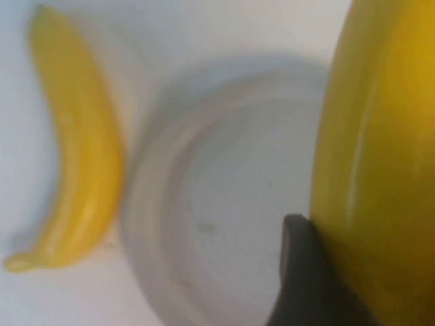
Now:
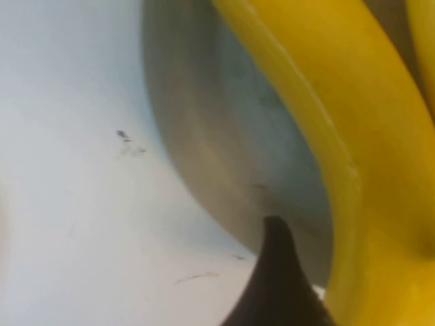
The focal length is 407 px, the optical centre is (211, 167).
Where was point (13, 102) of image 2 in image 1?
[33, 191]
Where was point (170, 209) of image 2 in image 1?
[127, 289]
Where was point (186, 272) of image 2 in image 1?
out of view
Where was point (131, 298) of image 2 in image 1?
out of view
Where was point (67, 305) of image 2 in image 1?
out of view
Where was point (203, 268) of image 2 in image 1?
out of view
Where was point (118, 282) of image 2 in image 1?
out of view
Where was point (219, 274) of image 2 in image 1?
out of view
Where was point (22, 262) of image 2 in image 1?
out of view
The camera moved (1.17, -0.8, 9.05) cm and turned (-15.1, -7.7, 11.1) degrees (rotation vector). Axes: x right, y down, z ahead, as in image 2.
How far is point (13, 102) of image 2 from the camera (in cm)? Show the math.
In image 1: (33, 191)
Lens distortion: small
With the camera's turn undone = (33, 191) rotated by (15.1, 7.7, -11.1) degrees = (91, 112)
Disparity in x = 91 - 13 = 78 px
Pixels from centre = 91 - 211 = -120 px
Depth = (focal length * move right - pixels from centre * move ahead) / disparity = (407 * 1.17 - (-120) * 9.05) / 78 = (476.19 - (-1086)) / 78 = 1562.19 / 78 = 20.0 cm
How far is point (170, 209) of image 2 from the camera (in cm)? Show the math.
In image 1: (127, 289)
Lens distortion: small
With the camera's turn undone = (127, 289) rotated by (15.1, 7.7, -11.1) degrees = (199, 186)
Disparity in x = 199 - 170 = 29 px
Pixels from centre = 199 - 211 = -12 px
Depth = (focal length * move right - pixels from centre * move ahead) / disparity = (407 * 1.17 - (-12) * 9.05) / 29 = (476.19 - (-108.6)) / 29 = 584.79 / 29 = 20.2 cm
